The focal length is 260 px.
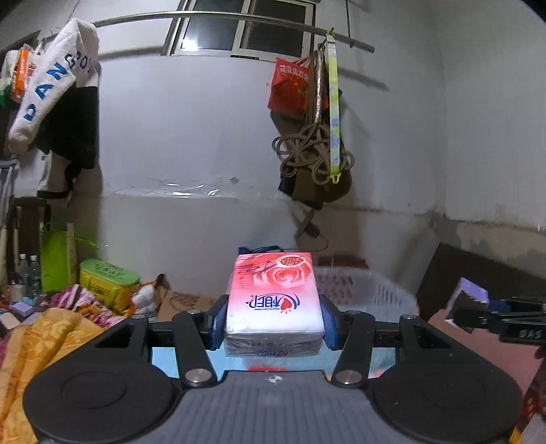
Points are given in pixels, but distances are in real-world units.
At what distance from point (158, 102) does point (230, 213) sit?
61.1 cm

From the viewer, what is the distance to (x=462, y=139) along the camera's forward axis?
1082 mm

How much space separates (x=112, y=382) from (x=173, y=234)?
41.86 inches

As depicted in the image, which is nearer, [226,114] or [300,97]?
[300,97]

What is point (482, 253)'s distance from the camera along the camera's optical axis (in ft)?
3.147

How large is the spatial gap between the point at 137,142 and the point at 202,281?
0.694 m

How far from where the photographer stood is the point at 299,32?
100.3 cm

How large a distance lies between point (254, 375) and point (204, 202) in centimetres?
103.6

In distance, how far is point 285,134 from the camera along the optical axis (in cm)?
104.3

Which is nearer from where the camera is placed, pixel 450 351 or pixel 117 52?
pixel 450 351

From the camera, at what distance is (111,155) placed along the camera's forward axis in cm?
92.2

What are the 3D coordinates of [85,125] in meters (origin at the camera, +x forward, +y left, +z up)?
(0.776, 0.799, 0.497)

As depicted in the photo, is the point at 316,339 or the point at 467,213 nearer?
the point at 316,339

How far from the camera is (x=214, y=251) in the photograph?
1.082m

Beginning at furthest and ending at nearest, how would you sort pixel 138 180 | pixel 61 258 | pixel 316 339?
pixel 138 180 > pixel 61 258 > pixel 316 339

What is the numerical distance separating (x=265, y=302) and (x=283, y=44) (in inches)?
53.65

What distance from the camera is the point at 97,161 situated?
2.989 ft

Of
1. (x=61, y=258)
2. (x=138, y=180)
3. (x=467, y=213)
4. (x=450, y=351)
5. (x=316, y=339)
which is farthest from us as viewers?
(x=467, y=213)

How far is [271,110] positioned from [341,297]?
88.0 centimetres

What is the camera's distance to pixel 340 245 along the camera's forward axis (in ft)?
3.857

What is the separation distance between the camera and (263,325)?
0.388 ft

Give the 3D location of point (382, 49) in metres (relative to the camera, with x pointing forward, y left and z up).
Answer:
(1.024, -0.612, 1.085)

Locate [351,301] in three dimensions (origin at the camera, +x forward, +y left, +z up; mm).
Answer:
(492, -159, -119)
